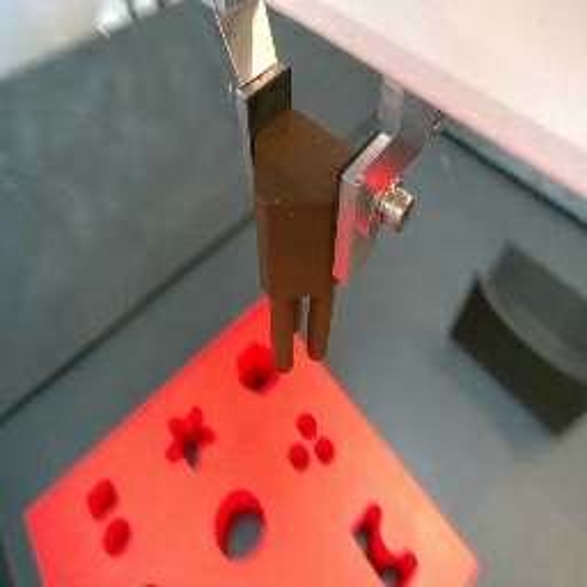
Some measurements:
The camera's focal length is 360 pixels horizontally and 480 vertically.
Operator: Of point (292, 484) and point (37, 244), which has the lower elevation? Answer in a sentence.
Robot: The one that's lower is point (292, 484).
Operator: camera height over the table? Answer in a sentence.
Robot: The lens's height over the table is 0.324 m.
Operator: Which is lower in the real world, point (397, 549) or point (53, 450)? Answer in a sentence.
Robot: The one that's lower is point (53, 450).
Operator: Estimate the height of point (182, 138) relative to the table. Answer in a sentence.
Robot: Relative to the table, the height of point (182, 138) is 0.083 m.
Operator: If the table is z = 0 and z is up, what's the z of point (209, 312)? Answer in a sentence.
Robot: Relative to the table, the height of point (209, 312) is 0.000 m.
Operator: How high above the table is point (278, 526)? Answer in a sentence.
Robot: Point (278, 526) is 0.049 m above the table.
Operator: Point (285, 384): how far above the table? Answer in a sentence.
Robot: Measured up from the table, point (285, 384) is at 0.049 m.
